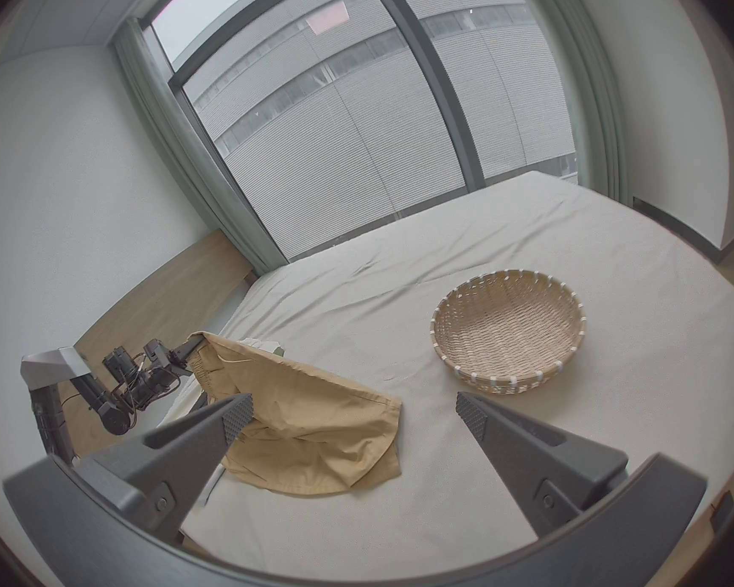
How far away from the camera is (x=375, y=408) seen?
35.5cm

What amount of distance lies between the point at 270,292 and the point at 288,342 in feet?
1.857

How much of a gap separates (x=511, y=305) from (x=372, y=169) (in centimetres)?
111.8

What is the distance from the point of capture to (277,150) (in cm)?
114.8

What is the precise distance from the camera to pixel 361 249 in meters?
1.102

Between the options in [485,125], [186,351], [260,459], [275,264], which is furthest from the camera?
[275,264]

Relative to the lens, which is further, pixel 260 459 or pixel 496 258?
pixel 496 258

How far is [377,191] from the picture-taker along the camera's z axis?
127.4cm

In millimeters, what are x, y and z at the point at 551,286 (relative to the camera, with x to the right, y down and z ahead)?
(365, -10, 361)

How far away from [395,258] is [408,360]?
490 mm

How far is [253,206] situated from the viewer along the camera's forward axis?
4.481 ft

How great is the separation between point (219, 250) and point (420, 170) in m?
1.389

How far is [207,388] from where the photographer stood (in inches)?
14.53

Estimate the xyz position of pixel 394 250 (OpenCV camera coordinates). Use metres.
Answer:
(0.117, -0.183, 0.925)

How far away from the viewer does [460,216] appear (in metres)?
0.918

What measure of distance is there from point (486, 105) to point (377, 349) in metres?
1.308

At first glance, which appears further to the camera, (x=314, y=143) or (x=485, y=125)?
(x=314, y=143)

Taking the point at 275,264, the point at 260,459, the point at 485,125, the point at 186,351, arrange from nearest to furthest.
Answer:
the point at 186,351 → the point at 260,459 → the point at 485,125 → the point at 275,264

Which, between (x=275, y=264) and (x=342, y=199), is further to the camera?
(x=275, y=264)

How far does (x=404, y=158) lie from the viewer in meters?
1.155

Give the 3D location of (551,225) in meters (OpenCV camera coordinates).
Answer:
(0.607, -0.213, 0.578)

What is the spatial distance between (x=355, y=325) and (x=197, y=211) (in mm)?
1460

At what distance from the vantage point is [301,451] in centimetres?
38.9
